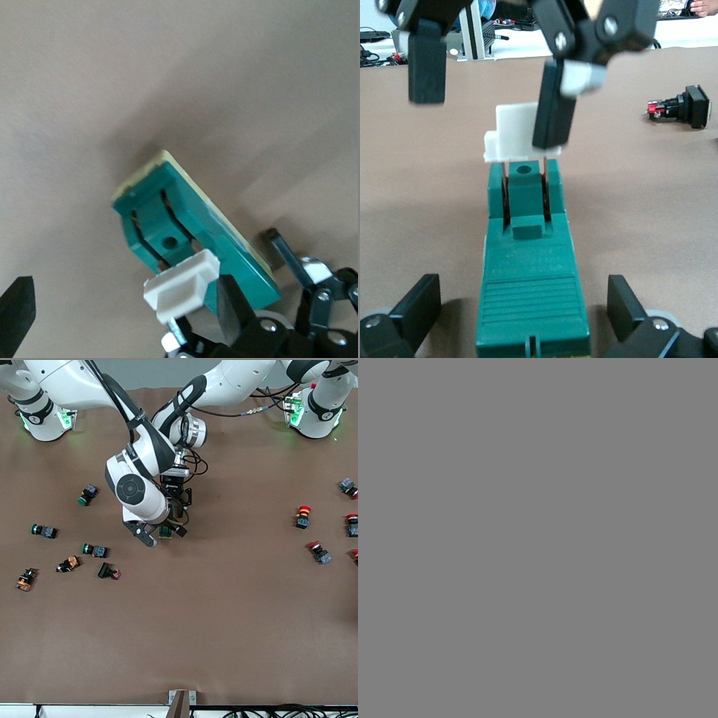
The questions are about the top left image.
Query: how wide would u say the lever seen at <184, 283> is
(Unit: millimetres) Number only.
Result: 24
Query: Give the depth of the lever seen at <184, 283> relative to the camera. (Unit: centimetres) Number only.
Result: 15.3
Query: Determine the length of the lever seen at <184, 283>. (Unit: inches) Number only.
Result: 1.6
